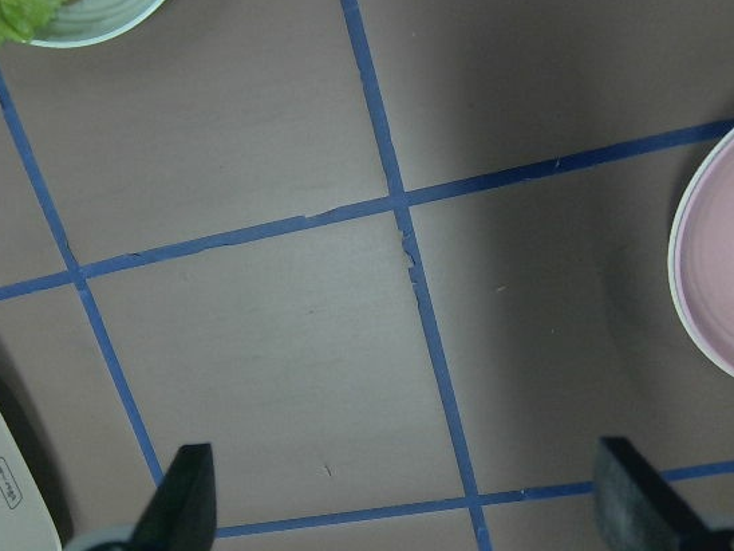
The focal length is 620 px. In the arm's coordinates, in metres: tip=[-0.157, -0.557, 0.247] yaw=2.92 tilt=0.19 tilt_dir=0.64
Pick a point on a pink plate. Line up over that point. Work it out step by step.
Pink plate: at (718, 239)
Where the gripper would land: (420, 219)
Offset right in the image ≈ 0.179 m
Offset up in the image ≈ -0.008 m
Image right, in the arm's axes = (cos(yaw), sin(yaw)) = (cos(2.92), sin(2.92)) = (-0.976, 0.220)
Image up, in the arm's axes = (-sin(yaw), cos(yaw)) = (-0.220, -0.976)
Move = offset right × image right + offset up × image up = 0.179 × (-0.976, 0.220) + (-0.008) × (-0.220, -0.976) = (-0.173, 0.047) m
Target = tip + move = (-0.157, -0.557) + (-0.173, 0.047) = (-0.330, -0.510) m
Distance to move = √((-0.173)² + 0.047²) = 0.179 m
Lined up before moving (within 0.02 m)? 0.179 ≥ 0.02, so no
